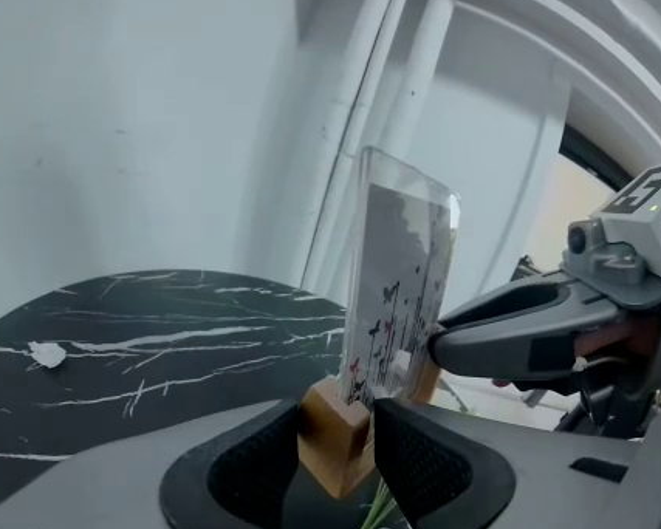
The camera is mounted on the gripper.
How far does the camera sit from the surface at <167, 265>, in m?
I'd estimate 0.559 m.
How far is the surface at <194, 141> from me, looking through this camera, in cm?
52.1 cm.
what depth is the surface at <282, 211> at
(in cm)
The surface at <282, 211> sits about 84.9 cm away.
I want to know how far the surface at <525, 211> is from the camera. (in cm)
75.7 cm from the camera.
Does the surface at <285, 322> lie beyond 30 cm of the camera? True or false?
true
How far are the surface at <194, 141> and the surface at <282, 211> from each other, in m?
Just about 0.389 m.
